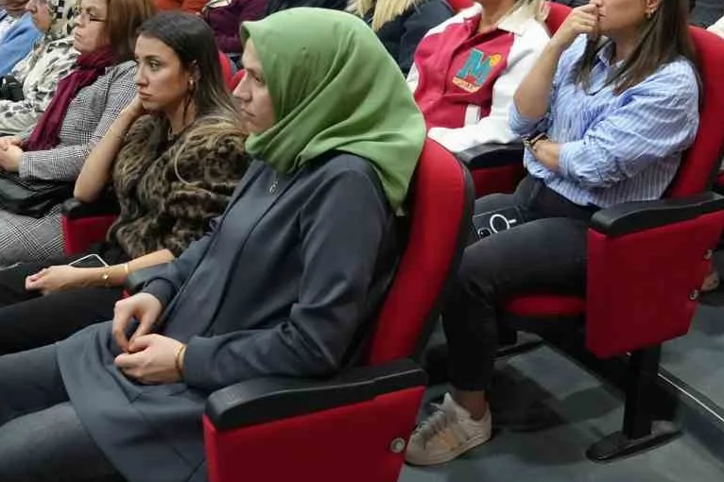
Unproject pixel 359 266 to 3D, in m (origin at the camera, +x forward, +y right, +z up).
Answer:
(1.20, 0.00, -0.03)

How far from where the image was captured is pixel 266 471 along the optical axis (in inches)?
45.9

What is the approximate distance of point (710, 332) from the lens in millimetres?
2295

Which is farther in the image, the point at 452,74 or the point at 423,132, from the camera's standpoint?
the point at 452,74

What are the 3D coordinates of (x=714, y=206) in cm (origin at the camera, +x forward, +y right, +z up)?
(181, 69, 7)

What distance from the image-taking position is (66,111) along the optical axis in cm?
214

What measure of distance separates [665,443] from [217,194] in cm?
108

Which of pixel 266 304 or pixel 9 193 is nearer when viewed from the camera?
pixel 266 304

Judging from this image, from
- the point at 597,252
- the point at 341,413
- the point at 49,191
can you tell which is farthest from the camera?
the point at 49,191

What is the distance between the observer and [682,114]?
1.78 meters

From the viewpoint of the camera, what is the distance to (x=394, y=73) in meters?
1.31

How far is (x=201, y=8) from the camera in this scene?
3375 mm

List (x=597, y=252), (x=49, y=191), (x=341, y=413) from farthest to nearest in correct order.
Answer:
(x=49, y=191) → (x=597, y=252) → (x=341, y=413)

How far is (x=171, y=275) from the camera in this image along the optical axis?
151 cm

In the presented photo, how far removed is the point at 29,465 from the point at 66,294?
473 mm

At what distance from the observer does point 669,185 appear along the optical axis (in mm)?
1862

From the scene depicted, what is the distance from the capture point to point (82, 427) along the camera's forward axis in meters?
1.32

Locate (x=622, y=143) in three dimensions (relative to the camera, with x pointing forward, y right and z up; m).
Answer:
(1.78, 0.50, 0.19)

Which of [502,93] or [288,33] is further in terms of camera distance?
[502,93]

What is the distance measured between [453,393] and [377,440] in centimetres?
74

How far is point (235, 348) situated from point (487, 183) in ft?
3.54

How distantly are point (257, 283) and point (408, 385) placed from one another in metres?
0.27

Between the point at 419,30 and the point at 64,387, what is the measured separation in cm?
166
